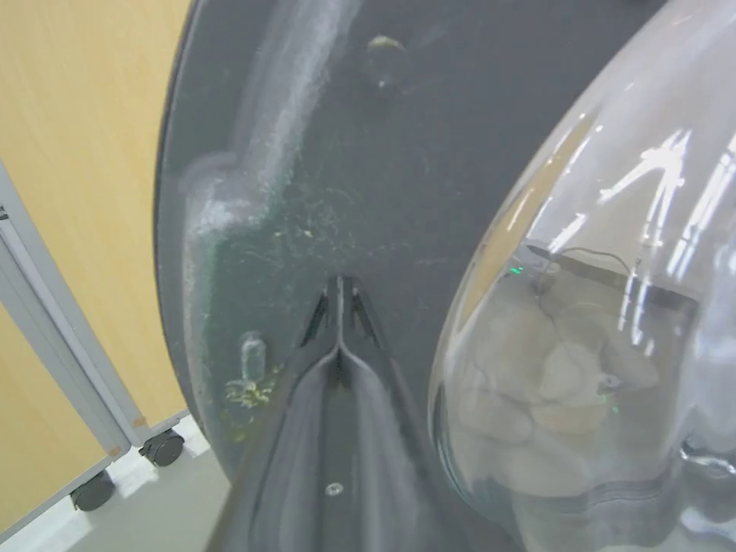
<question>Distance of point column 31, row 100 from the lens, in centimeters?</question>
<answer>41.3 centimeters</answer>
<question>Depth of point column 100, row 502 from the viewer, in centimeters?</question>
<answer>63.6 centimeters</answer>
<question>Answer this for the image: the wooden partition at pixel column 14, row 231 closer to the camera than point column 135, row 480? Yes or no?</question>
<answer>yes</answer>
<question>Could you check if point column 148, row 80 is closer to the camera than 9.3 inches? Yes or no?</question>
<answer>no</answer>
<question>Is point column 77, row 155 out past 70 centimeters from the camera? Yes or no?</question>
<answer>no</answer>
